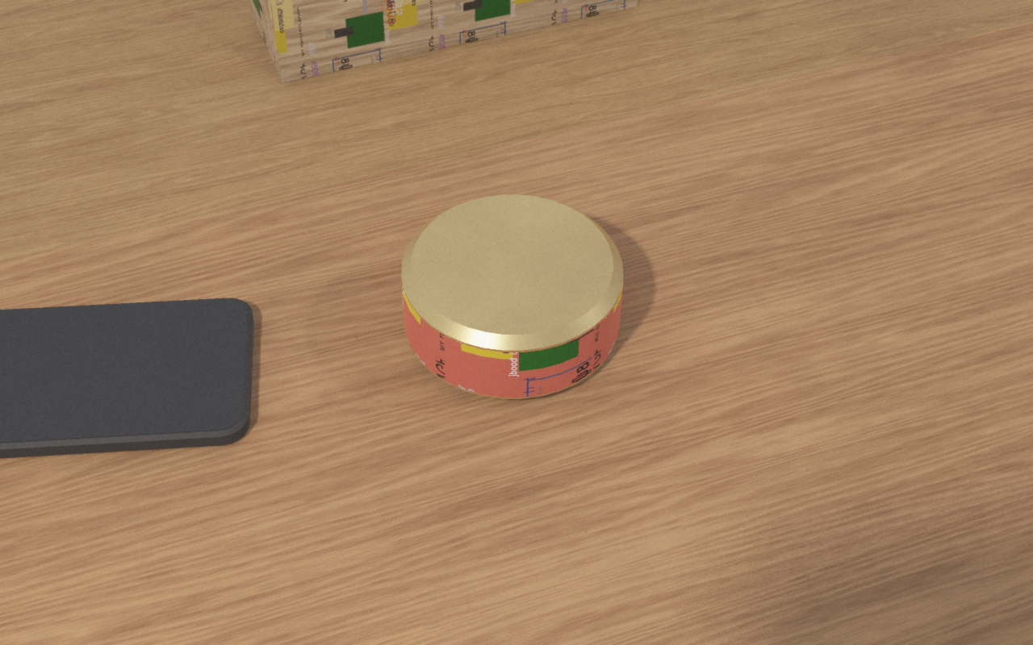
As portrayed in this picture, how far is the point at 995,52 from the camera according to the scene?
2.470 feet

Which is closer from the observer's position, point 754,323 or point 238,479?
point 238,479

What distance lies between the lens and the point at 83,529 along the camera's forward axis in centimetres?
55.3

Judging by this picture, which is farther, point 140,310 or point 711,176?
point 711,176

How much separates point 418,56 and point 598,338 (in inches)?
53.88

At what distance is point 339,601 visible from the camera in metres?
0.53

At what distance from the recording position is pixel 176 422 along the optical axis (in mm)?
577

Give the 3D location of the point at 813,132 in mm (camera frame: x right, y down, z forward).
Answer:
(134, -86, 710)

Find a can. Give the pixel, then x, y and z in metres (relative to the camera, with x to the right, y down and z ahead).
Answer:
(512,296), at (-0.002, -0.010, 0.586)

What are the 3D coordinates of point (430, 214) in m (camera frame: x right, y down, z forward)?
(-0.037, -0.046, 0.669)

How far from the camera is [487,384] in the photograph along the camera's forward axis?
1.927 feet

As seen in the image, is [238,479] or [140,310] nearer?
[238,479]

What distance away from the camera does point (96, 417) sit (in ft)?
1.90

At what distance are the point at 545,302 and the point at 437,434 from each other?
64 millimetres

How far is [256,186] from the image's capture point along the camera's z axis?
174.2 cm

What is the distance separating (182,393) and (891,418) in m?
0.27

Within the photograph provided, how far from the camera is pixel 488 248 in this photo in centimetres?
60.4

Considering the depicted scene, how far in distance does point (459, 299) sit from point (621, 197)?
0.403 ft
